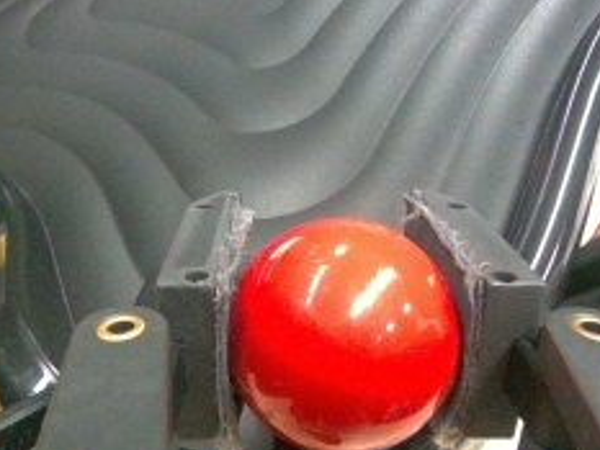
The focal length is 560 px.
Operator: how far away is the red knob seen at x=346, y=333 from the camera in this shot
Report lengths in metres. Use a full sentence.
Robot: From the lens, the red knob seen at x=346, y=333 is about 0.074 meters away.
Operator: how far away is pixel x=431, y=309 from the camera in this shot
Report lengths in metres. Use a full sentence.
Robot: From the lens, pixel x=431, y=309 is about 0.079 meters away.
Operator: how far away is pixel x=457, y=320 from the camera in this shot
Report lengths in metres. Use a full sentence.
Robot: From the lens, pixel x=457, y=320 is about 0.082 meters away.
Operator: how far away is pixel x=336, y=343 from the camera in this shot
Report lengths in metres. Use a full sentence.
Robot: From the lens, pixel x=336, y=343 is about 0.073 meters away.
